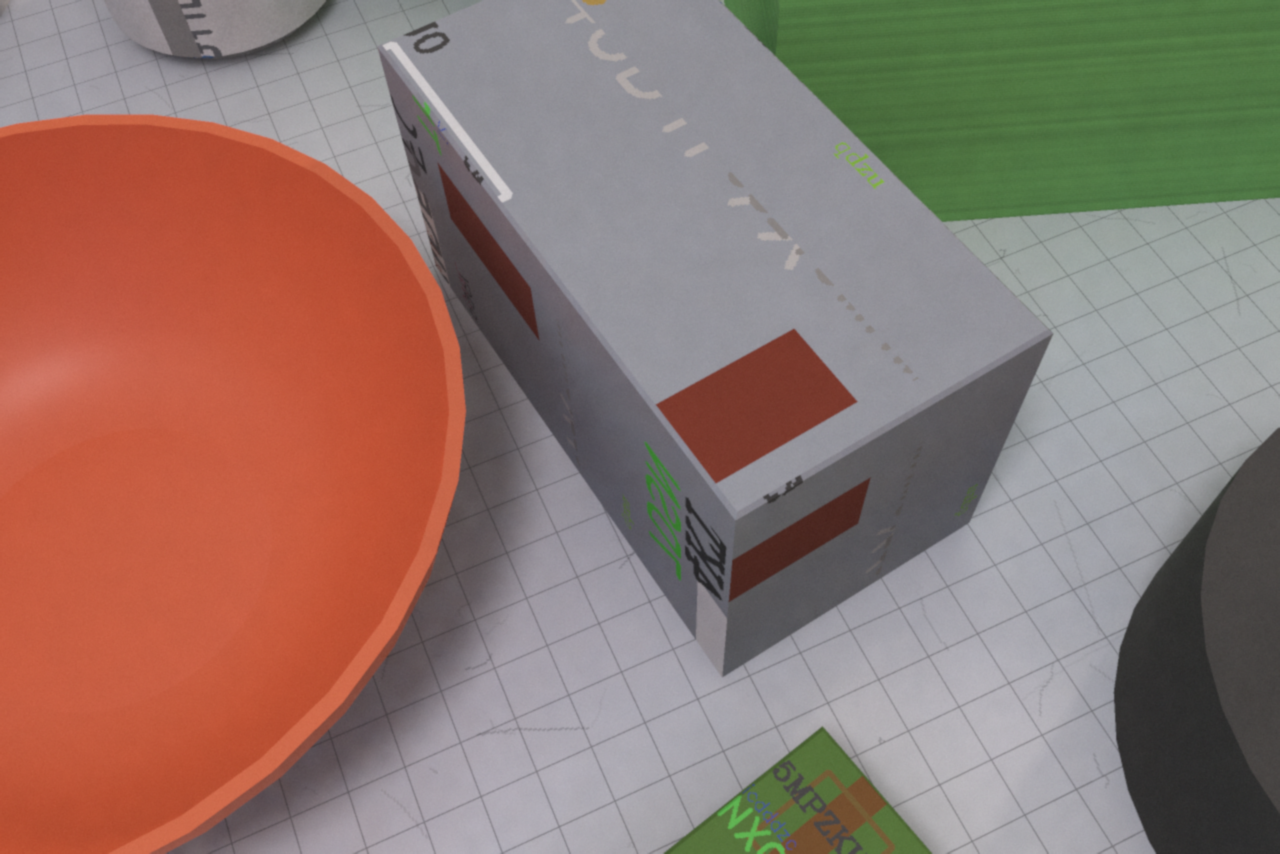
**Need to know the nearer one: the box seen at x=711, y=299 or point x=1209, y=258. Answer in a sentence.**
The box seen at x=711, y=299 is closest.

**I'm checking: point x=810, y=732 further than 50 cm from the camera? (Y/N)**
N

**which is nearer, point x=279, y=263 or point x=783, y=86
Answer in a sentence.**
Point x=783, y=86 is closest.

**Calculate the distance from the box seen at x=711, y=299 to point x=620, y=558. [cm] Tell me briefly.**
Looks like 7.5 cm.

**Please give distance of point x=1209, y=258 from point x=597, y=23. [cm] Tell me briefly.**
About 16.3 cm, straight-line.

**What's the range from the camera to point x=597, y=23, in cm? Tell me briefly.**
Estimated at 24.6 cm.

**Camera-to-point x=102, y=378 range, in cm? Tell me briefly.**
28.3 cm.

